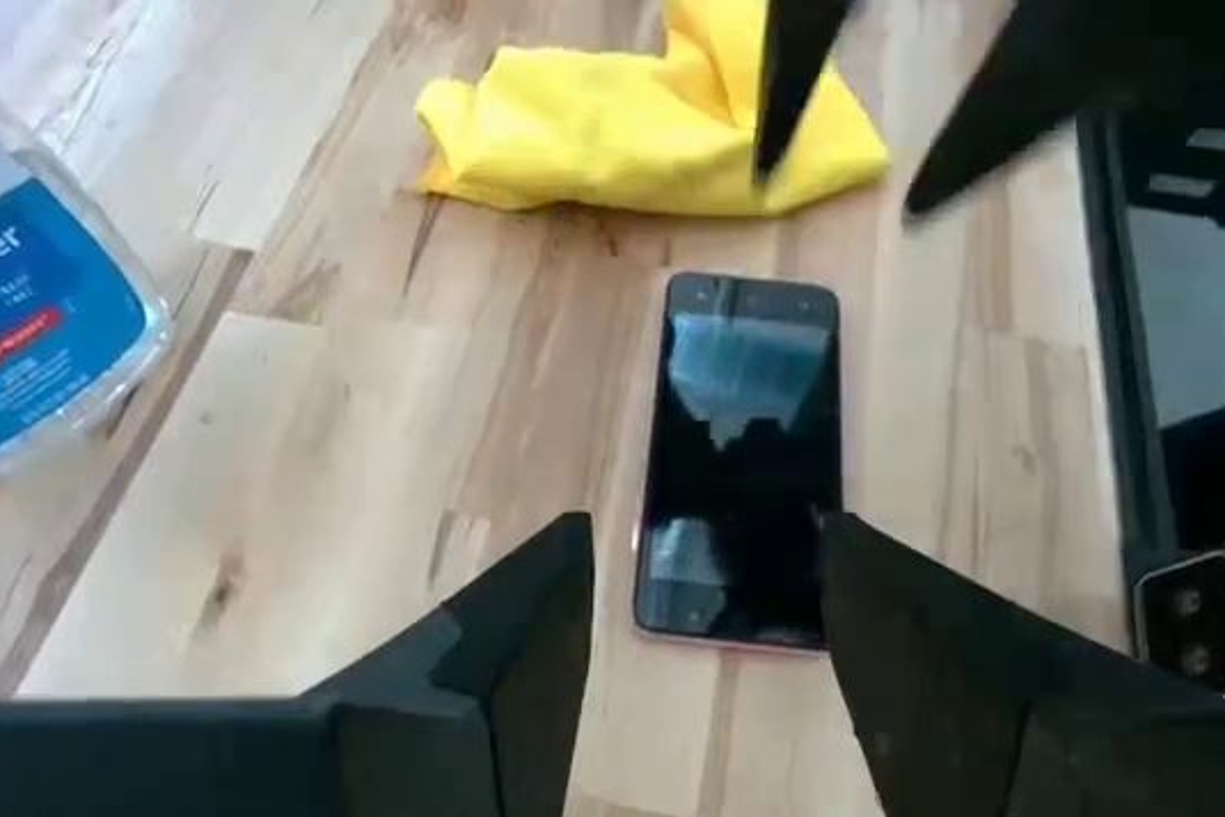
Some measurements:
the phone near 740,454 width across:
2.8 inches
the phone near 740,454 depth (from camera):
10.9 inches
